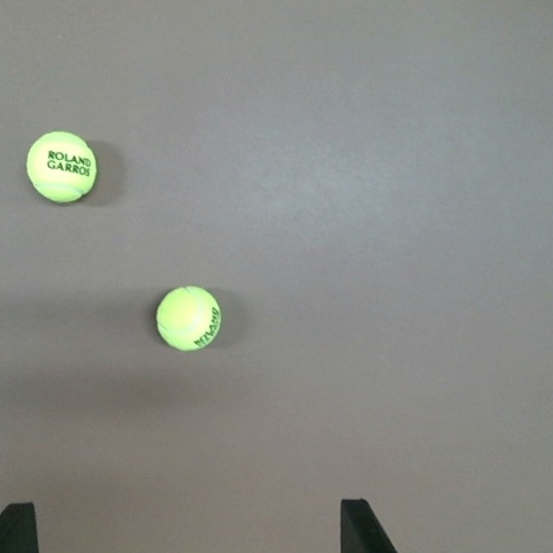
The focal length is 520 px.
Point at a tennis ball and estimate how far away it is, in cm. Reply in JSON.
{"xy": [61, 160], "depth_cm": 49.5}
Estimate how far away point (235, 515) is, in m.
0.62
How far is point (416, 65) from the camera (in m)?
0.54
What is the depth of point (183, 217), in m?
0.56
